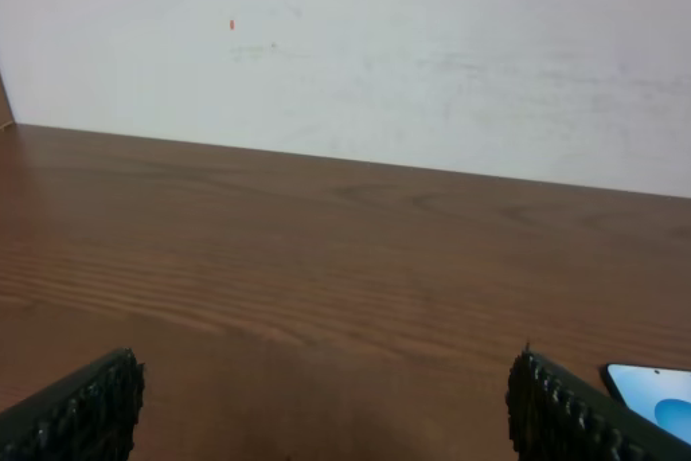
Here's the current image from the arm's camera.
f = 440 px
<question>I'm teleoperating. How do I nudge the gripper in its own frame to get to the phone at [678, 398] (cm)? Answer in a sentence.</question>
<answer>Expressed in the hand's own frame, the displacement to the phone at [678, 398] is 23.7 centimeters right, 16.6 centimeters down and 14.0 centimeters forward.</answer>
